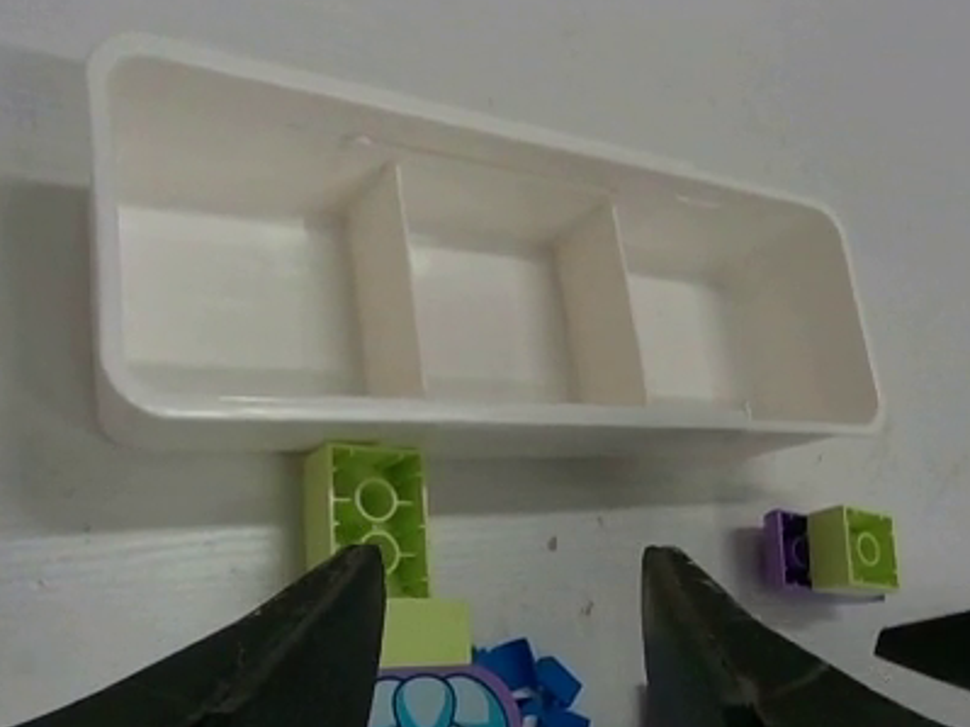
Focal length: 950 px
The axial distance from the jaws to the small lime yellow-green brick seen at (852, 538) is 13.0 cm.
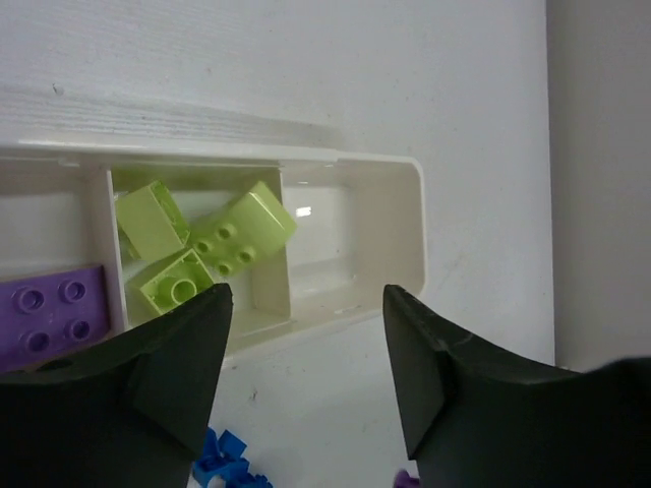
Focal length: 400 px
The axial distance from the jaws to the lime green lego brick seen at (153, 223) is 3.8 cm.
